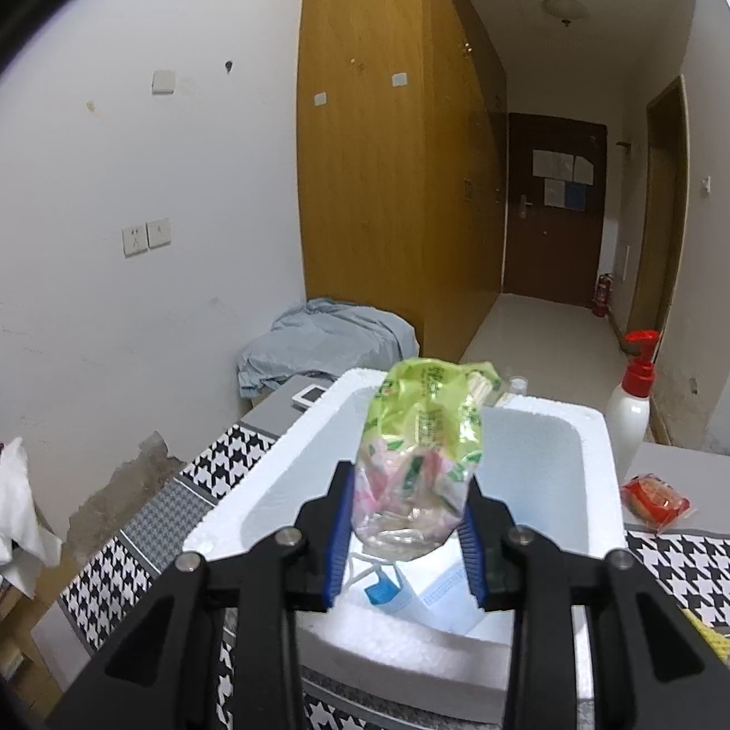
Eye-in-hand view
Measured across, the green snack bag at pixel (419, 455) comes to 39 millimetres.
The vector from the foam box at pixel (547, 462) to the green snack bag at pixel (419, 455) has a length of 129 millimetres.
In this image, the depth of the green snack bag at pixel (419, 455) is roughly 107 millimetres.
